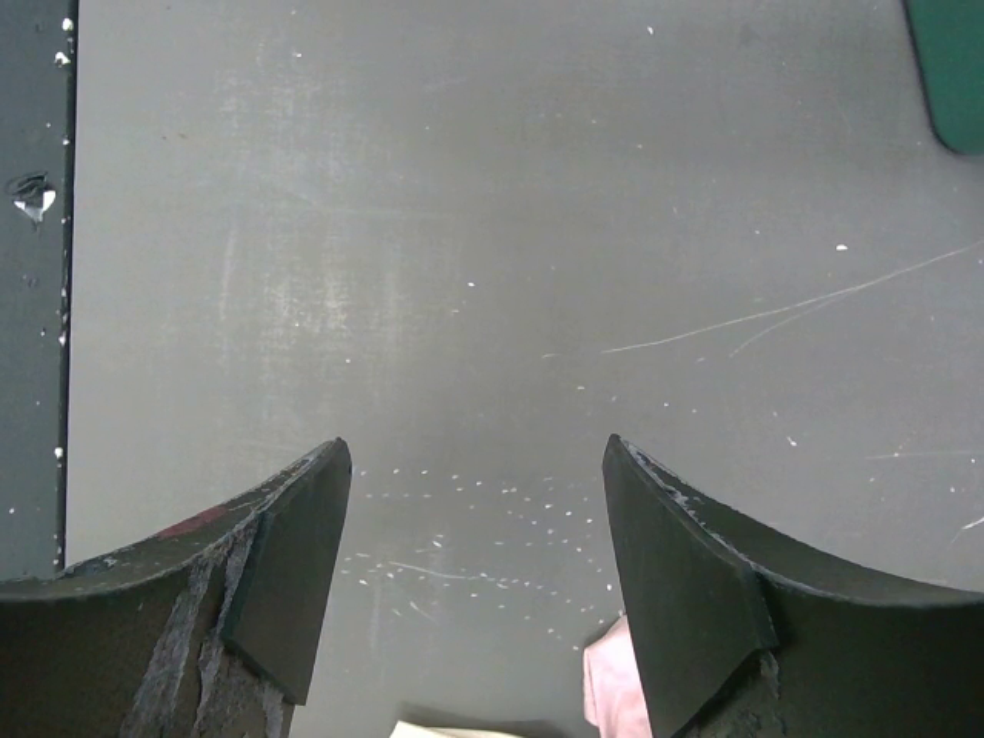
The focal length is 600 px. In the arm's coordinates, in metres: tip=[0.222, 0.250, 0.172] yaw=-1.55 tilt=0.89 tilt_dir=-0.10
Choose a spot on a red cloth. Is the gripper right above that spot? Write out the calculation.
Red cloth: at (612, 688)
Spot straight below the gripper: (431, 417)
Gap right in the image ~ 0.092 m
Gap up in the image ~ -0.138 m
Image right, in the arm's axes = (cos(yaw), sin(yaw)) = (cos(-1.55), sin(-1.55)) = (0.021, -1.000)
Image up, in the arm's axes = (-sin(yaw), cos(yaw)) = (1.000, 0.021)
Move = gap right * image right + gap up * image up = 0.092 * (0.021, -1.000) + (-0.138) * (1.000, 0.021) = (-0.136, -0.095) m
Target = tip + move = (0.222, 0.250) + (-0.136, -0.095) = (0.086, 0.155) m
Length of the move = sqrt((-0.136)**2 + (-0.095)**2) = 0.166 m
Lined up (within 0.02 m)? 0.166 >= 0.02, so no
